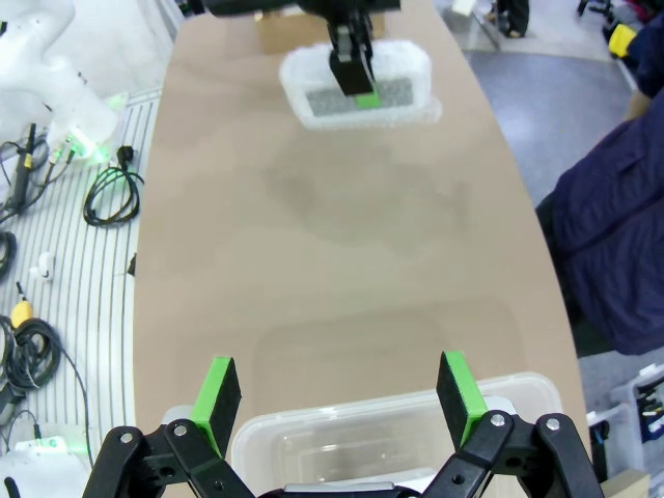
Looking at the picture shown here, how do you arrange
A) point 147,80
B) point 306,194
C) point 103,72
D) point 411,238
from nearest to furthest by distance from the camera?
point 411,238 < point 306,194 < point 103,72 < point 147,80

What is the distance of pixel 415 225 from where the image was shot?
508 mm

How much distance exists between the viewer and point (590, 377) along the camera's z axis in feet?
3.925

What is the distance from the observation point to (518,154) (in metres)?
1.625

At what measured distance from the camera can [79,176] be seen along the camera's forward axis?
764mm

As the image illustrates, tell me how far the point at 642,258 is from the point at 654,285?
0.154ft

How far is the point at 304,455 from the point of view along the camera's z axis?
1.355 ft

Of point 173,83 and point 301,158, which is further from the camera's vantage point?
point 173,83

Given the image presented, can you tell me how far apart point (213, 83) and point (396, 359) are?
1.924 ft

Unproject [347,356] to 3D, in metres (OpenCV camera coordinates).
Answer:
(0.018, 0.121, 0.450)

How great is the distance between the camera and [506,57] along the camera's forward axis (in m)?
1.884

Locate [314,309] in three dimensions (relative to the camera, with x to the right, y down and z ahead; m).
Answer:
(-0.022, 0.066, 0.475)

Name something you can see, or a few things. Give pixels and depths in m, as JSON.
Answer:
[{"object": "floor", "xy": [62, 238], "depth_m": 0.705}]

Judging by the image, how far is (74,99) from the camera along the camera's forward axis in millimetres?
654

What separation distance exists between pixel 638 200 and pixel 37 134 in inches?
54.96

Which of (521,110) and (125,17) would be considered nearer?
(125,17)

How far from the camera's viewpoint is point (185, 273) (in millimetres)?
506

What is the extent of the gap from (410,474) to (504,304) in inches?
9.65
